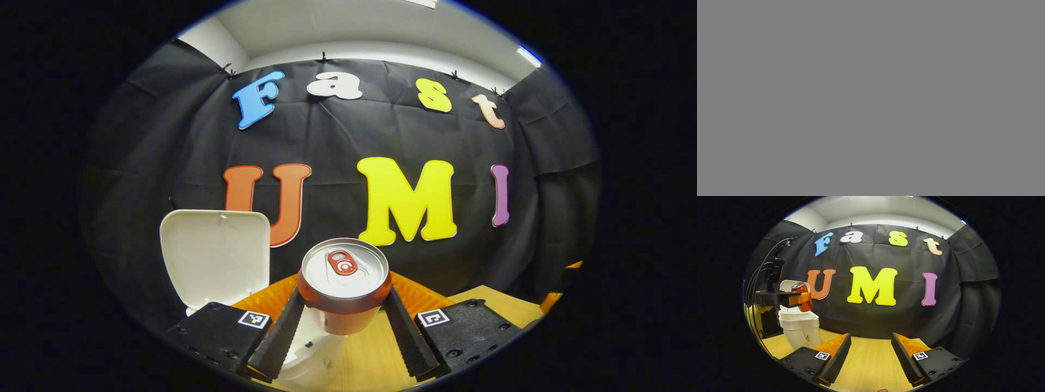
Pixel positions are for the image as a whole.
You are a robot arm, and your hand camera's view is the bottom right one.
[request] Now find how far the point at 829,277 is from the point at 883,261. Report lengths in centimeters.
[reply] 50.8 centimeters.
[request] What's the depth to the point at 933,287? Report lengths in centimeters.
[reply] 60.0 centimeters.
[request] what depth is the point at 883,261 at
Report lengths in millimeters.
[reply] 663 millimeters.
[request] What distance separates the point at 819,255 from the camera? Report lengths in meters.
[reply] 0.733 meters.
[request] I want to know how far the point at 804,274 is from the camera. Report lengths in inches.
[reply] 28.8 inches.
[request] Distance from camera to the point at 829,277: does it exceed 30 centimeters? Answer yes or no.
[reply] Yes.
